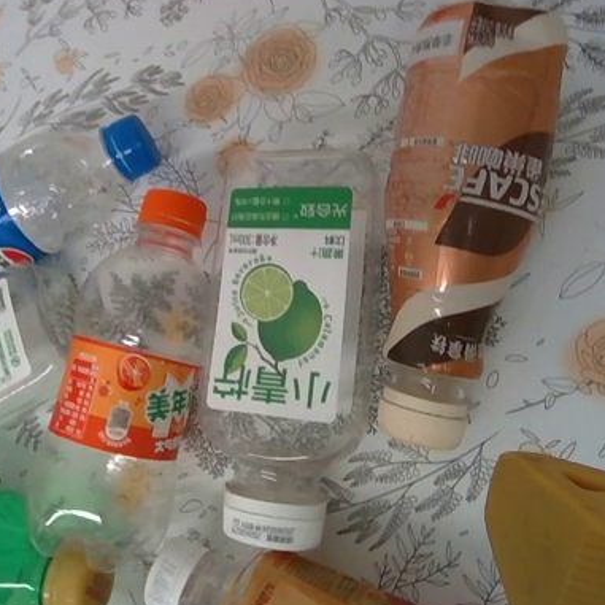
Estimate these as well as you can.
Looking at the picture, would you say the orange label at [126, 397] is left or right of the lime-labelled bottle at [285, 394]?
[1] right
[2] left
[2]
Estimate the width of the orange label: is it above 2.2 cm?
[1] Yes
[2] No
[1]
